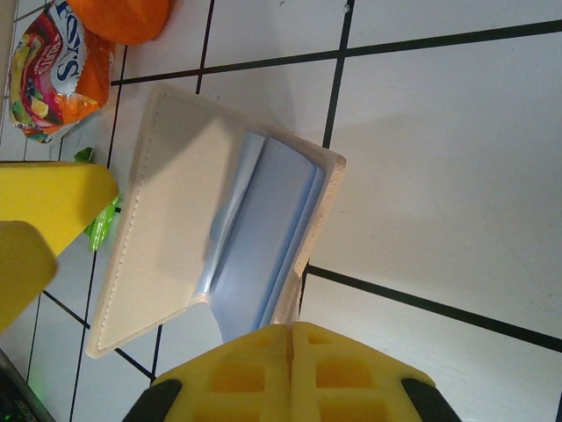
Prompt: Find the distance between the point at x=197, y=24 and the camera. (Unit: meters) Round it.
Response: 0.22 metres

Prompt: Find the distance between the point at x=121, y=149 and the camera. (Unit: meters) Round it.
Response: 0.27 metres

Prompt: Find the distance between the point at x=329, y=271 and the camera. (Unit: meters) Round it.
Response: 0.15 metres

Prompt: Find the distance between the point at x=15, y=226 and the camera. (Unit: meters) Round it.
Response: 0.08 metres

